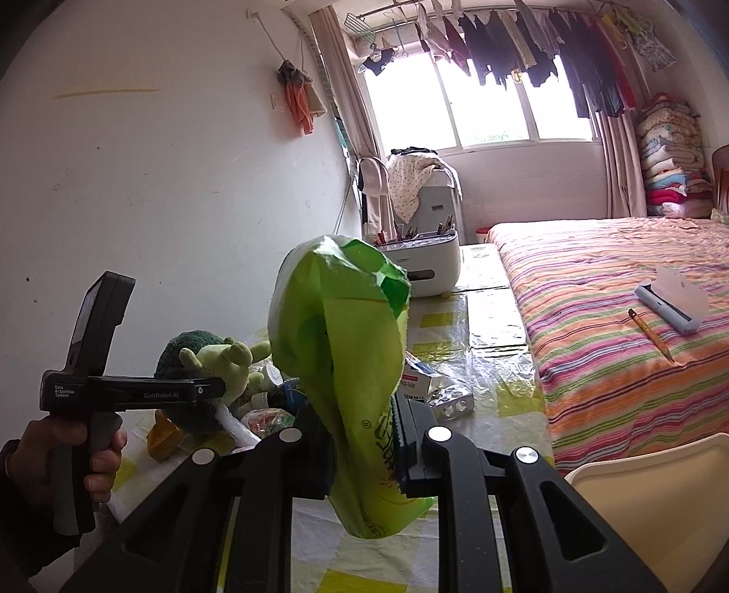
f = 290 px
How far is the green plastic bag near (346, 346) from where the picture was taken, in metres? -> 0.078
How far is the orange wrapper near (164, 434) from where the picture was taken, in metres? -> 0.264
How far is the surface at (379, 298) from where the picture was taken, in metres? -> 0.080
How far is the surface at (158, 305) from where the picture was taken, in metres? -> 0.596
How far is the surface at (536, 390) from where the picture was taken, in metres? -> 0.256
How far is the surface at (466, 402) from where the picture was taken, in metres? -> 0.261
